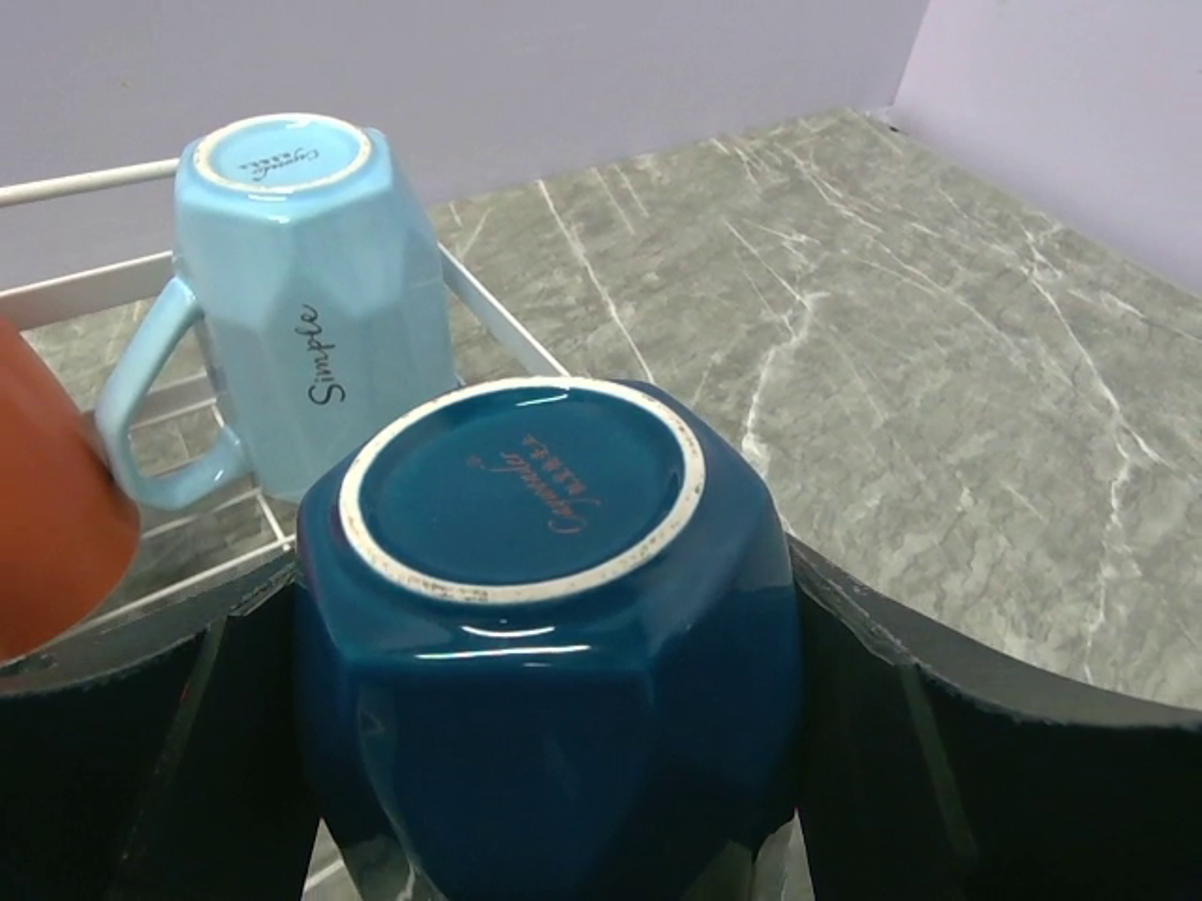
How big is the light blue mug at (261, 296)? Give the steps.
Physical size ≈ 11.9 cm
Opposite edges: (238, 123), (290, 500)
Apparent size = sqrt((290 - 238)^2 + (500 - 123)^2) = 381 px
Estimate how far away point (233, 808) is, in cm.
9.2
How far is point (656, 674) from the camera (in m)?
0.08
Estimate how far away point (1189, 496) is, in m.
0.36
